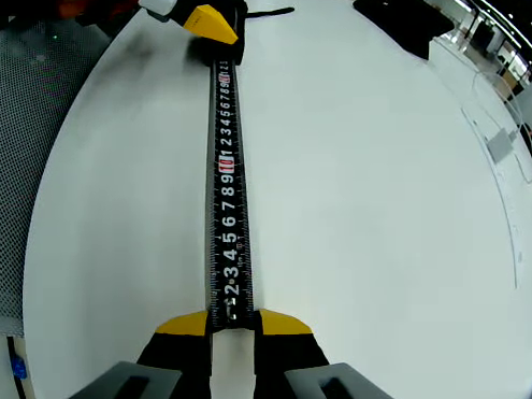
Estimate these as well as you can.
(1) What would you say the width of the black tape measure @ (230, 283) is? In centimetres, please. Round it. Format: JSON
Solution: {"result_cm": 2}
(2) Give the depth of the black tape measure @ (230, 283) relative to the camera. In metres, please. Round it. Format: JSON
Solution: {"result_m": 0.11}
